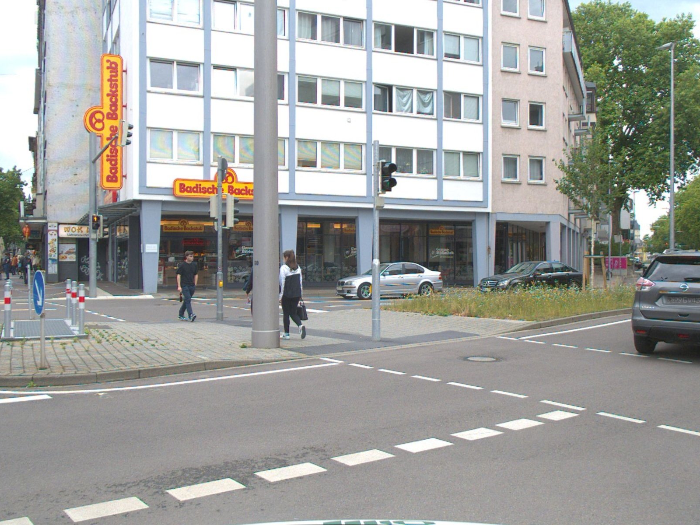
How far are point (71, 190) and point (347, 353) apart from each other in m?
34.3

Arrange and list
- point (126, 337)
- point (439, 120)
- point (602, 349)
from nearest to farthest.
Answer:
point (602, 349)
point (126, 337)
point (439, 120)

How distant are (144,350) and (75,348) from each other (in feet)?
4.14

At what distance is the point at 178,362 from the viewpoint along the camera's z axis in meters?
10.1

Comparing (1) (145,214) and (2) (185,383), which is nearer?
(2) (185,383)

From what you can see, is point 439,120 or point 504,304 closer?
point 504,304

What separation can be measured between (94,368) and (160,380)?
1001mm

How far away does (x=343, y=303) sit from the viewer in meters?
24.6

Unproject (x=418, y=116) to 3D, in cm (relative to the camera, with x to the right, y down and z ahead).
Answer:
(340, -688, 3478)

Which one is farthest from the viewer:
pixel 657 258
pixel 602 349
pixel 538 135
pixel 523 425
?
pixel 538 135

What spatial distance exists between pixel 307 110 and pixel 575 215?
24.5 m

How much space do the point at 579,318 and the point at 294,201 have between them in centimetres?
1743

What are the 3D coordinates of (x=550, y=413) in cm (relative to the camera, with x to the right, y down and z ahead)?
(206, 148, 731)

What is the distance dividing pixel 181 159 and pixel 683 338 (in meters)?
23.6

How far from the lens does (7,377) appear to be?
889 cm

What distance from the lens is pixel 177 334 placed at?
573 inches

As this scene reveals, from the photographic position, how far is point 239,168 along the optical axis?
31012mm

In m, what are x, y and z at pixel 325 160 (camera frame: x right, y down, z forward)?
(-1.13, -4.53, 32.89)

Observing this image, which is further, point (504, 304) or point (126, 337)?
point (504, 304)

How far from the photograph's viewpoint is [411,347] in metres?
12.6

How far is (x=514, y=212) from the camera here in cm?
3750

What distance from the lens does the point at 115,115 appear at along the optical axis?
30943 millimetres

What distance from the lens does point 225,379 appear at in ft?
30.5
